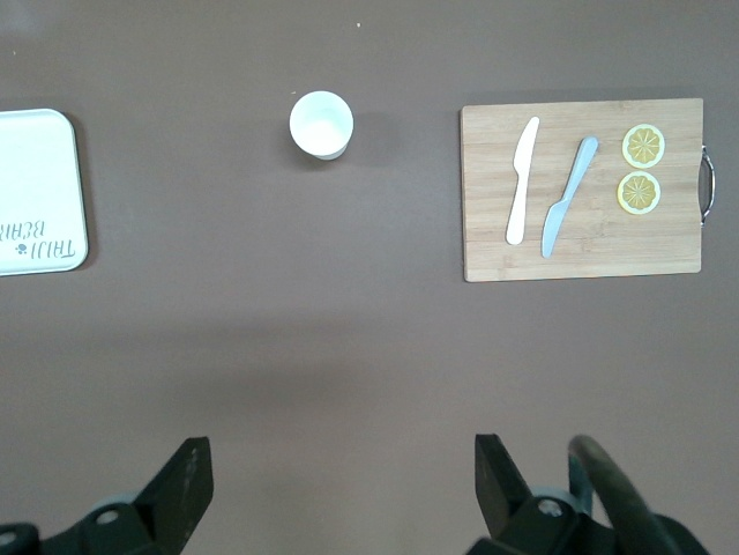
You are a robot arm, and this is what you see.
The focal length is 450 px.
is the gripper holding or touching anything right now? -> no, it isn't holding or touching anything.
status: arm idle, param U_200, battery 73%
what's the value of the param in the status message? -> the param is U_200.
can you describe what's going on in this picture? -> a plain grey-brown surface is seen from above with a wooden cutting board on the right, holding two knives and two lemon slices. there's a white cup near the top middle and part of a white tray with writing on it at the left edge. dark gripper parts poke in along the bottom.
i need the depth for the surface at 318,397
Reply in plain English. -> Maybe 639 mm.
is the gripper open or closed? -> it's open, with a wide gap between its fingers.
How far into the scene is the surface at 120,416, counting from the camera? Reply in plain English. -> The camera is 640 mm from the surface at 120,416.
